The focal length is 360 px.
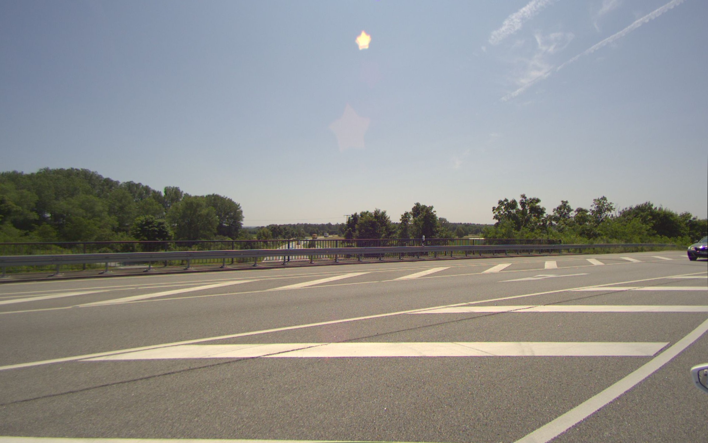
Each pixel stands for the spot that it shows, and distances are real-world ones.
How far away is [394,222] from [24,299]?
42847 mm

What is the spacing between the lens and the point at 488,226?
115ft

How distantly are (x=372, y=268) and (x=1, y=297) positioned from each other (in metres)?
10.1

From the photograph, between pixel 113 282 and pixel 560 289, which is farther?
pixel 113 282

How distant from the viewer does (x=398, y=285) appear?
9.23 m

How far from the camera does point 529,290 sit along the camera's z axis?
8542 millimetres

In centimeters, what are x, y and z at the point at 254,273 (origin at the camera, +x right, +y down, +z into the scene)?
(-343, 160, 1215)

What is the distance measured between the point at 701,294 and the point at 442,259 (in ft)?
35.8

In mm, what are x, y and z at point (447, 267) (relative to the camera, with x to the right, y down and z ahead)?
(3588, 1616, 14279)

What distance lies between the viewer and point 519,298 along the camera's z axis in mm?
7378

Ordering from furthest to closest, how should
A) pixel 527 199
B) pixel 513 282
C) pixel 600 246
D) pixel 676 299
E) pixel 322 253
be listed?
pixel 527 199 → pixel 600 246 → pixel 322 253 → pixel 513 282 → pixel 676 299

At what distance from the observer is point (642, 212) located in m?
47.0

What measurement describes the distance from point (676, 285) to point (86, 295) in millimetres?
14293

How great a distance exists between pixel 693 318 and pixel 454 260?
1224 cm

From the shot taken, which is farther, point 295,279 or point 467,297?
point 295,279

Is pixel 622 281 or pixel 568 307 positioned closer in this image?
pixel 568 307

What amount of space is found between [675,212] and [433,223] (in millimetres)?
39490

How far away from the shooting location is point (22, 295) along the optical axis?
315 inches

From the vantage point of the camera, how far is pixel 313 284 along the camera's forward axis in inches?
385

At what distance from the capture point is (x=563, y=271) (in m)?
12.6

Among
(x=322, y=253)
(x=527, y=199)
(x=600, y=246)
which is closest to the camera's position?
(x=322, y=253)

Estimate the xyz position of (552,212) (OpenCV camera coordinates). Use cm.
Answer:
(2693, -154, 4983)

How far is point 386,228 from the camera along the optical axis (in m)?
46.6
